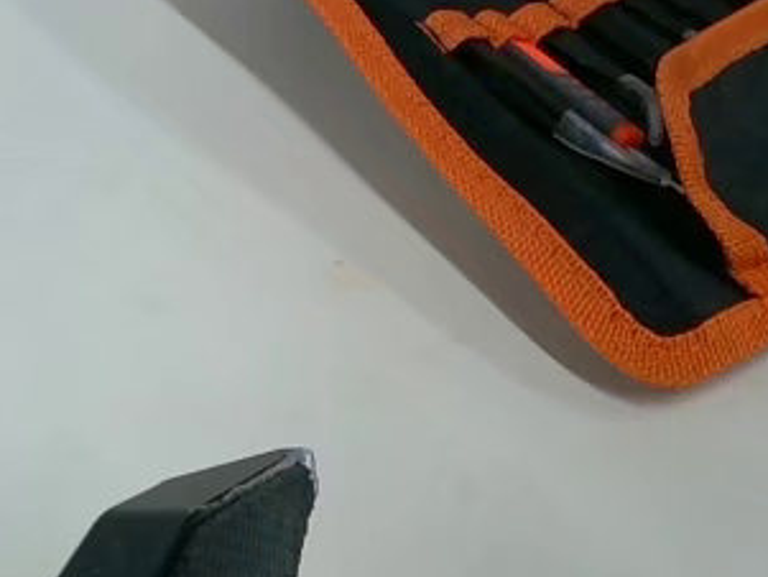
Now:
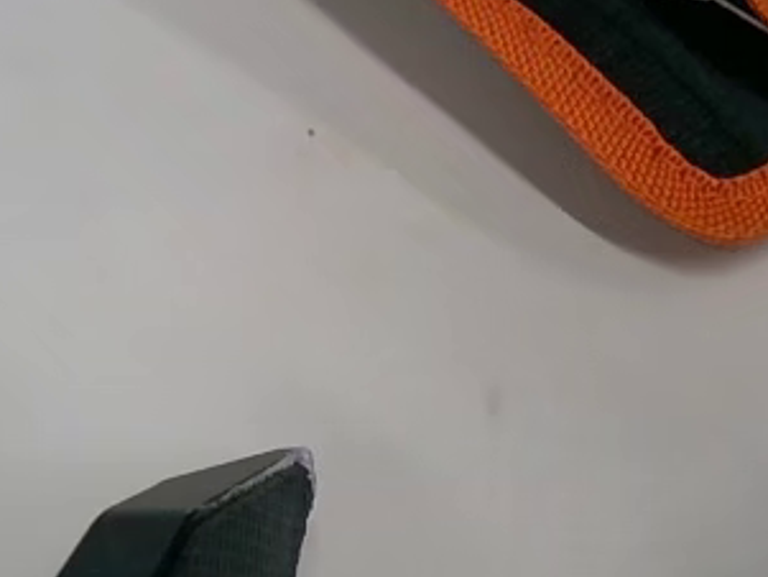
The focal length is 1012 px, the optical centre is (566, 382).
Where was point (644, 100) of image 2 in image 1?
[608, 272]
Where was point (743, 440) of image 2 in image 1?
[670, 544]
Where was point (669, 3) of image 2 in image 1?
[635, 188]
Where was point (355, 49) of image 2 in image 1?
[382, 213]
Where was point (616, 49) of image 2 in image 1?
[588, 229]
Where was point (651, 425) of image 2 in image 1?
[600, 530]
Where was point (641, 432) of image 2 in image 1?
[592, 535]
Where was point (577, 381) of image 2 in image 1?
[546, 493]
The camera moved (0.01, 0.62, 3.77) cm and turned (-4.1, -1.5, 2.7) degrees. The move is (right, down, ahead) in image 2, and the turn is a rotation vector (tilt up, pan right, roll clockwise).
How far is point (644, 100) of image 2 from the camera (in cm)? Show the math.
Same point in image 1: (608, 272)
Lens distortion: small
Without the rotation = (608, 272) rotated by (4.1, 1.5, -2.7) degrees = (628, 195)
Disparity in y = 195 - 100 = 95 px
Pixels from centre = 195 - 382 = -187 px
Depth = (focal length * move down - pixels from centre * move ahead) / disparity = (1012 * 0.62 - (-187) * 3.77) / 95 = (627.44 - (-704.99)) / 95 = 1332.43 / 95 = 14.0 cm
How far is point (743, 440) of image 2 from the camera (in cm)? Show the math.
Same point in image 1: (670, 544)
Lens distortion: small
Without the rotation = (670, 544) rotated by (4.1, 1.5, -2.7) degrees = (702, 465)
Disparity in x = 702 - 743 = -41 px
Pixels from centre = 702 - 566 = 136 px
Depth = (focal length * move right - pixels from centre * move ahead) / disparity = (1012 * 0.01 - 136 * 3.77) / (-41) = (10.12 - 512.72) / (-41) = -502.6 / (-41) = 12.3 cm
